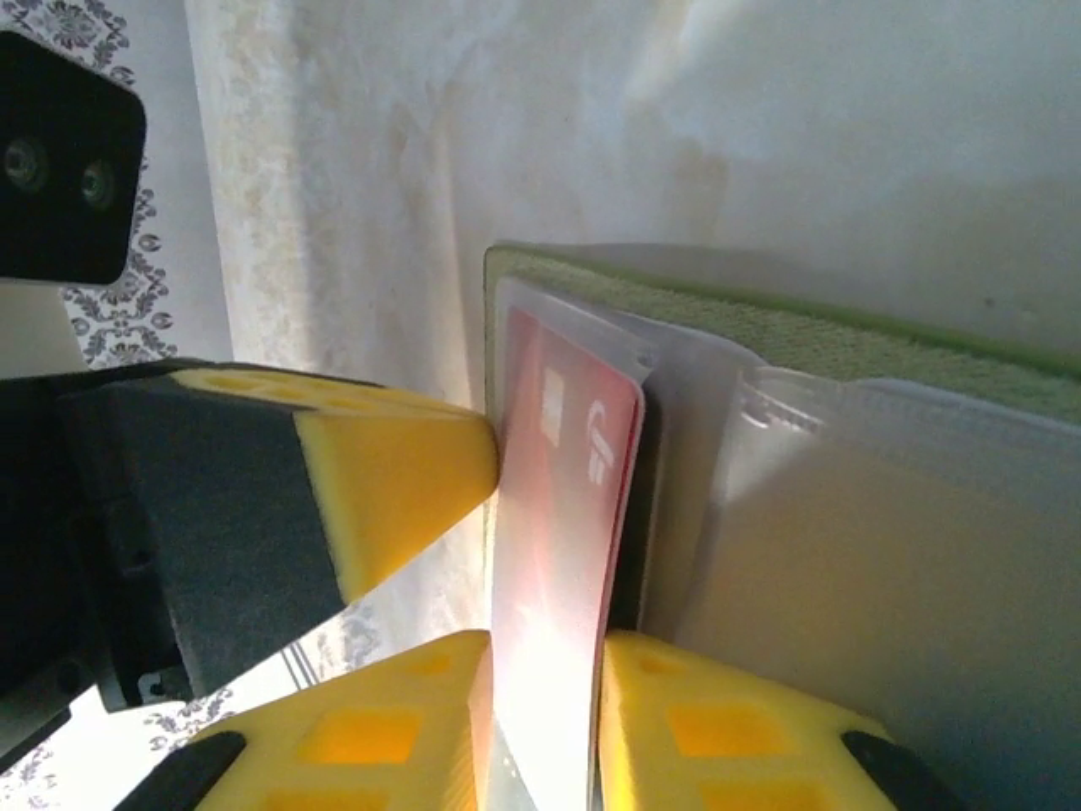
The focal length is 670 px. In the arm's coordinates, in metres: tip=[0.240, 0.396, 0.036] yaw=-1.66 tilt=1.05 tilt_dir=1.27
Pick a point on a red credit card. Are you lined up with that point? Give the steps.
Red credit card: pixel (571, 413)
Where the gripper would land if it went straight down: (664, 618)
Gap right in the image: about -0.015 m
Gap up in the image: about 0.032 m
Image right, in the arm's axes = (cos(yaw), sin(yaw)) = (cos(-1.66), sin(-1.66)) = (-0.089, -0.996)
Image up, in the arm's axes = (-sin(yaw), cos(yaw)) = (0.996, -0.089)
Move = gap right * image right + gap up * image up = -0.015 * (-0.089, -0.996) + 0.032 * (0.996, -0.089) = (0.033, 0.012) m
Target = tip + move = (0.240, 0.396) + (0.033, 0.012) = (0.273, 0.408) m
Distance to move = sqrt(0.033^2 + 0.012^2) = 0.035 m
Lined up (within 0.02 m)? 0.035 >= 0.02, so no
